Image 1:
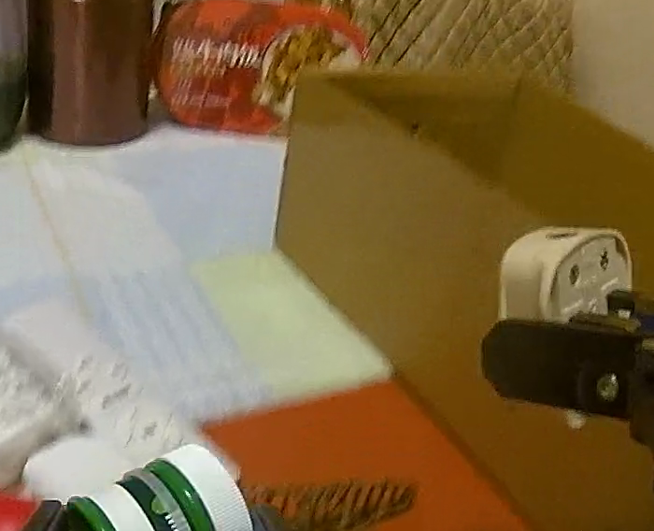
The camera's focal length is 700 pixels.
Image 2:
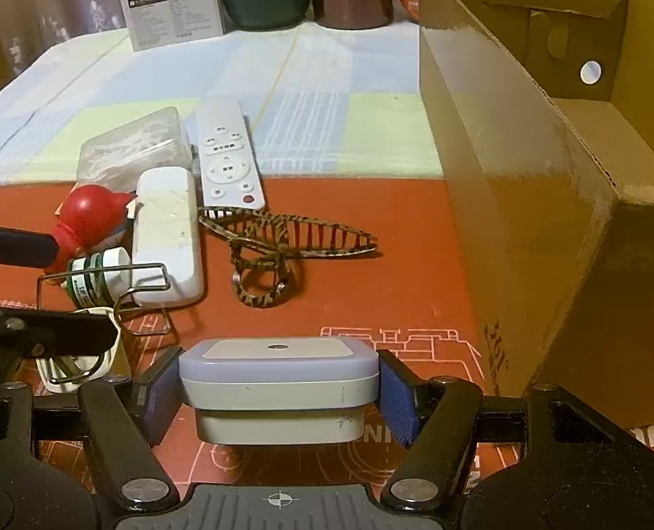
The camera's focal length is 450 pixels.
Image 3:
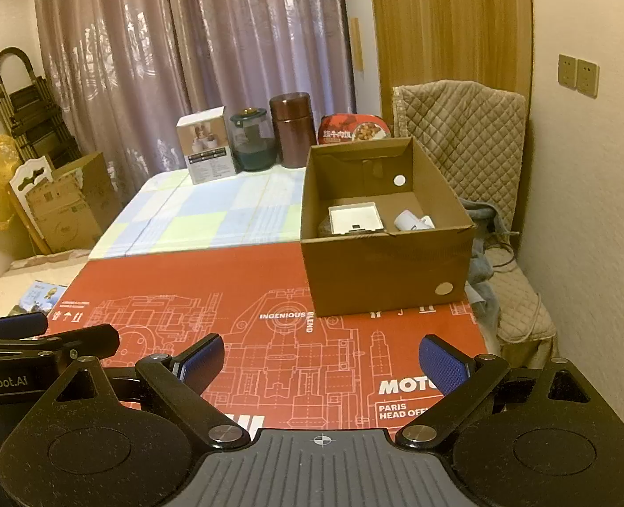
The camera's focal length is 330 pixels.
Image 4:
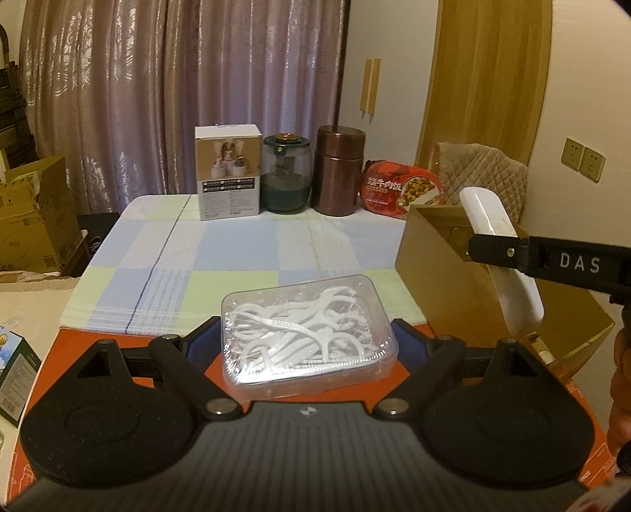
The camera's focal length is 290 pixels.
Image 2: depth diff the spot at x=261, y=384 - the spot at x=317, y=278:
-13.0 cm
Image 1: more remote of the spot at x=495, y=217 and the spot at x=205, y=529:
the spot at x=495, y=217
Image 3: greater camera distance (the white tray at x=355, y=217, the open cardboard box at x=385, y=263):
the white tray
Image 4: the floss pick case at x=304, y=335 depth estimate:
12.4 cm
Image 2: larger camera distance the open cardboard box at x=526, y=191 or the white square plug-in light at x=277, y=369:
the open cardboard box
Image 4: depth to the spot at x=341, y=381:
11.5 cm
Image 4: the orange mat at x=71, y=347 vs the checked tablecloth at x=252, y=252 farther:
the checked tablecloth
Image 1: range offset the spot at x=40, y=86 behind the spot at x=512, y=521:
23.1 cm
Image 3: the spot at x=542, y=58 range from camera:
66.2 cm
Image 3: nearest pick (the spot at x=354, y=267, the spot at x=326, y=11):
the spot at x=354, y=267
